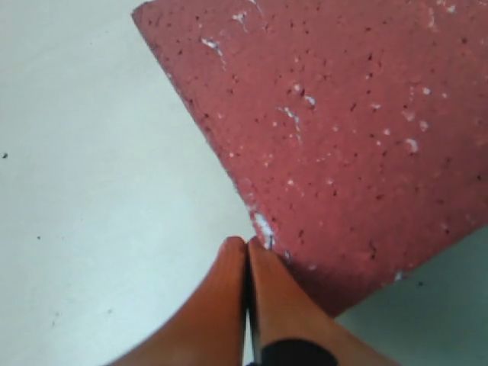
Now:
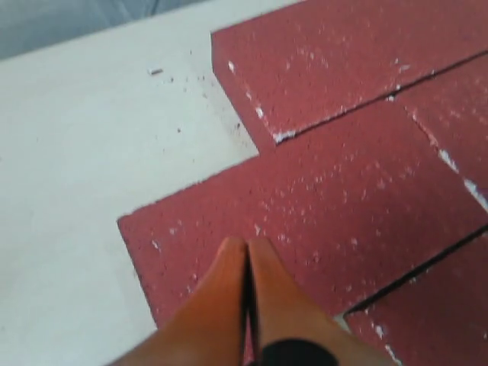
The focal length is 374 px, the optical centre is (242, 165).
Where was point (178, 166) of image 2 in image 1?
out of view
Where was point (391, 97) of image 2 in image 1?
out of view
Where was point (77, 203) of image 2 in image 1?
out of view
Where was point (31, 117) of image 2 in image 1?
out of view
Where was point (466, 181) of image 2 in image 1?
out of view
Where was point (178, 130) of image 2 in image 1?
out of view
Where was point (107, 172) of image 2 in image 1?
out of view
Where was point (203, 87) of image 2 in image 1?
out of view
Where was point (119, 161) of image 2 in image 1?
out of view
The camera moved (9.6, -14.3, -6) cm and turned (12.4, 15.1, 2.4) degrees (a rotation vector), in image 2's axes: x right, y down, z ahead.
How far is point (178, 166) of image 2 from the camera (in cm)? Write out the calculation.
Match in image 1: out of view, so can't triangulate
Estimated depth ≈ 33.5 cm
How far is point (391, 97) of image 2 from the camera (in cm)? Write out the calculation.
Match in image 1: out of view, so can't triangulate
Estimated depth ≈ 32.0 cm
